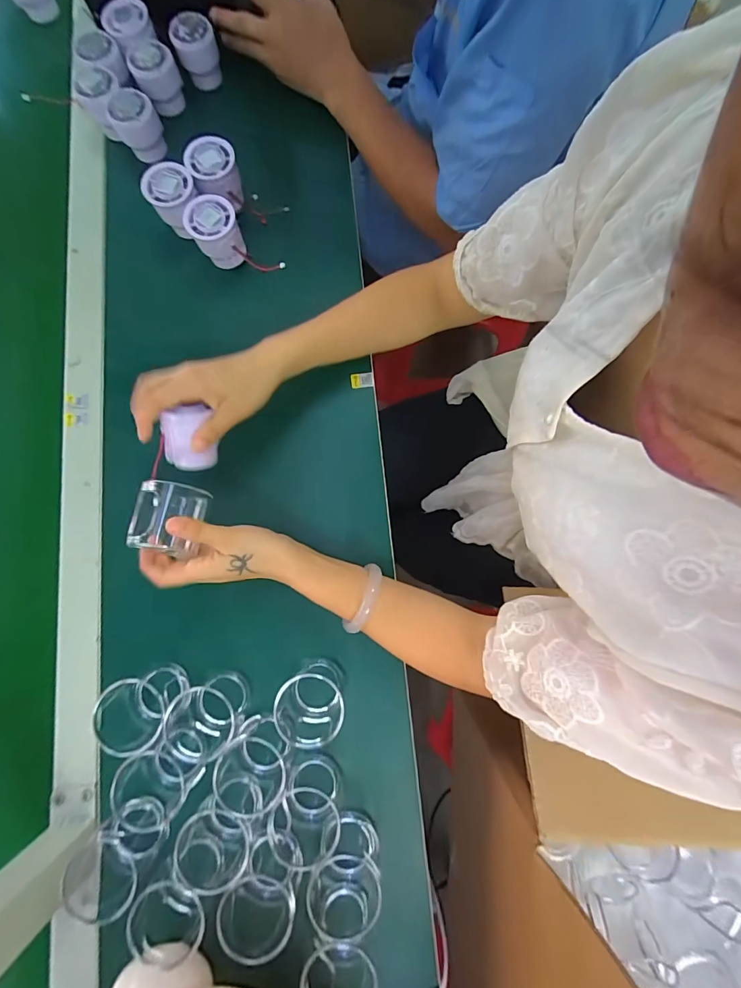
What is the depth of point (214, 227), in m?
0.41
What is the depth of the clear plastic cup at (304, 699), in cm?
36.3
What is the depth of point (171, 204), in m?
0.42
